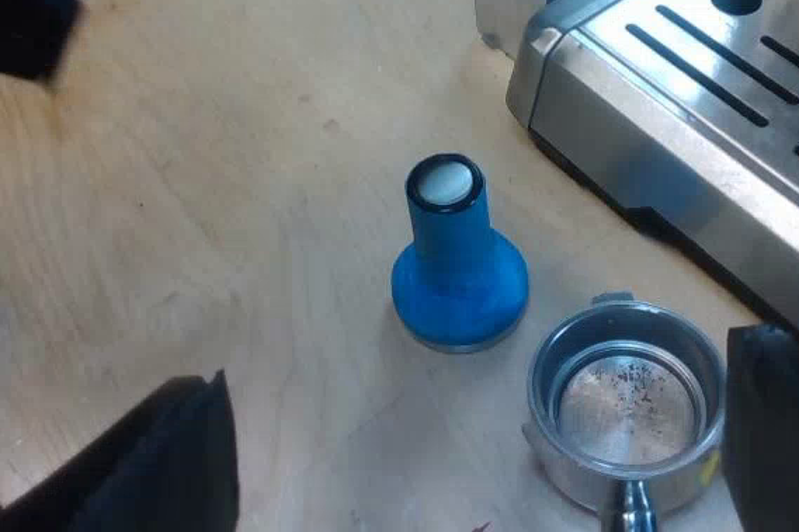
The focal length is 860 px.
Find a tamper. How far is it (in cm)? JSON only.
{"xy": [457, 270], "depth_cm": 28.7}
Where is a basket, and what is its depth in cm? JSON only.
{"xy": [628, 406], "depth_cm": 27.7}
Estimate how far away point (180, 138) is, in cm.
38.1
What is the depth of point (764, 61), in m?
0.306
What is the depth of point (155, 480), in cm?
8.8
